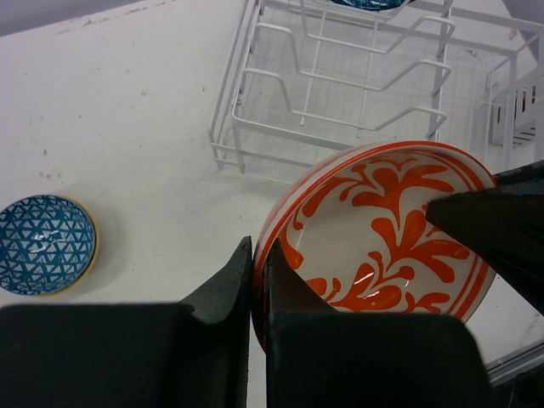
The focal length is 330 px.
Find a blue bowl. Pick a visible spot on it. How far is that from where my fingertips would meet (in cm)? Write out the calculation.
Where the fingertips would meet: at (259, 261), depth ≈ 14.8 cm
Blue bowl: at (48, 234), depth ≈ 42.7 cm
Forward = object depth - fingertip depth = 42.7 - 14.8 = 27.9 cm
Right of the fingertips ≈ -29.1 cm
Down from the fingertips ≈ 1.1 cm
Distance = √(forward² + right² + down²) = √(27.9² + (-29.1)² + 1.1²) = 40.3 cm
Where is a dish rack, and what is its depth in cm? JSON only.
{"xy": [325, 76], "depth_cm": 52.0}
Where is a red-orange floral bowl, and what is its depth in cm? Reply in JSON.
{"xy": [354, 231], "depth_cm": 17.4}
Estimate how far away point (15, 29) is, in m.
0.514
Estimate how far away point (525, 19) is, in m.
0.591
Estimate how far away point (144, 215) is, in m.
0.464
